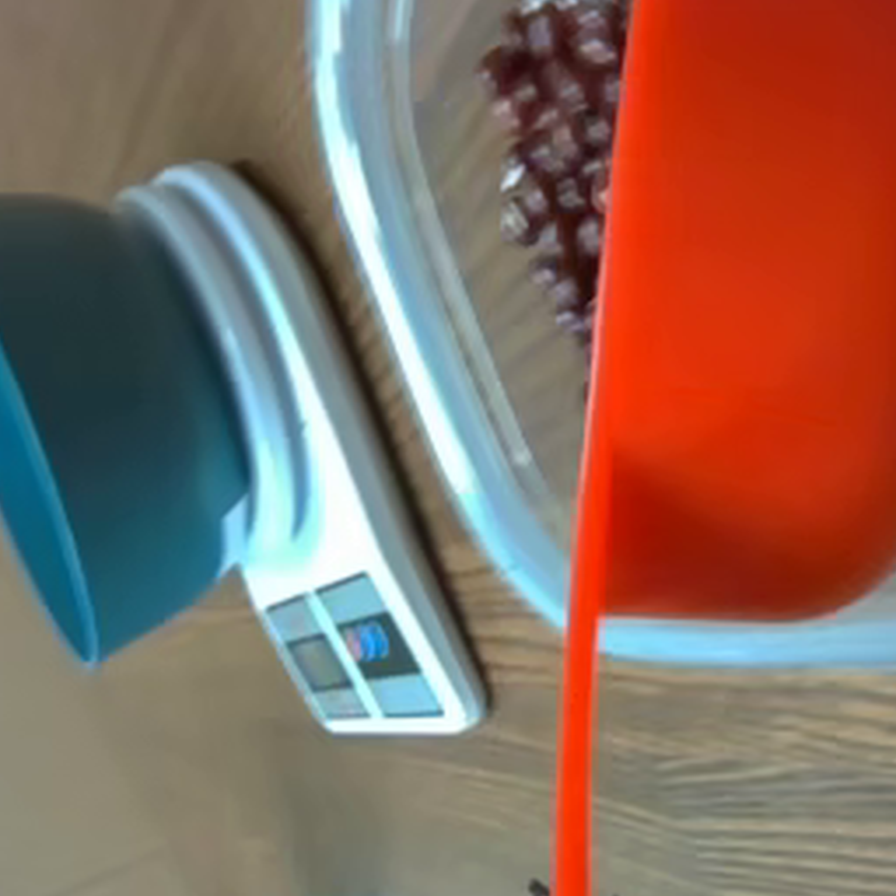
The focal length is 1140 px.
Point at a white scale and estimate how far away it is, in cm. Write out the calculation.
Pixel: (320, 544)
Edges: (169, 170), (399, 733)
Apparent size = √((399 - 169)² + (733 - 170)²) = 608 px
Physical size ≈ 21.4 cm
Depth = focal length × physical size / apparent size = 1140 × 21.4 / 608 = 40.1 cm
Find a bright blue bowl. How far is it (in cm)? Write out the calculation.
Pixel: (71, 341)
Edges: (7, 198), (182, 606)
Apparent size = √((182 - 7)² + (606 - 198)²) = 444 px
Physical size ≈ 13.7 cm
Depth = focal length × physical size / apparent size = 1140 × 13.7 / 444 = 35.2 cm
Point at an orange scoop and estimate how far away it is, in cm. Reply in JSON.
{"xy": [817, 148], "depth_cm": 8.9}
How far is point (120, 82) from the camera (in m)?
0.483
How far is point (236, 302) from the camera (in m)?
0.358
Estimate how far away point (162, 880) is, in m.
1.118
